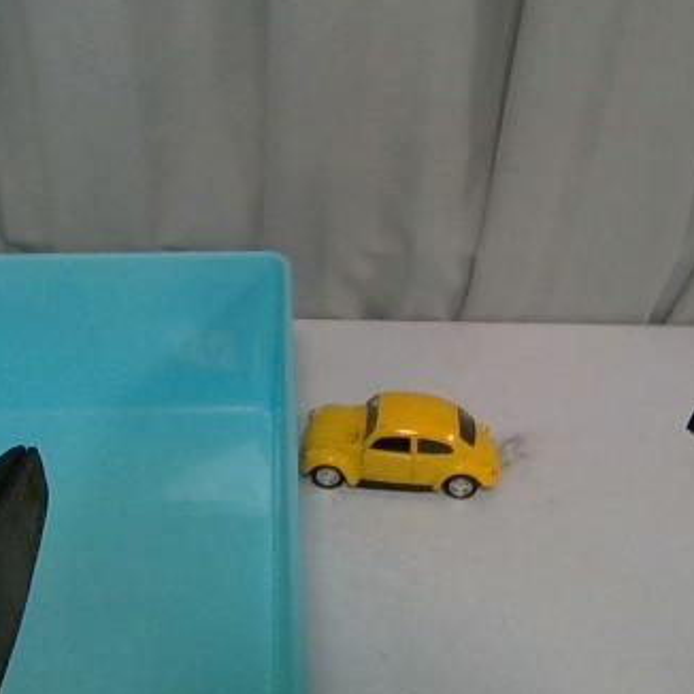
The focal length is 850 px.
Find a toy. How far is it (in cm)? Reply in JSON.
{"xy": [399, 441], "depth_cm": 43.1}
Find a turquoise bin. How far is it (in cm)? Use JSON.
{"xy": [196, 571], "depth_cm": 39.8}
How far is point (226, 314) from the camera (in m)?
0.467
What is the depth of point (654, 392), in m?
0.524
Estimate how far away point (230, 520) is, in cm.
42.6
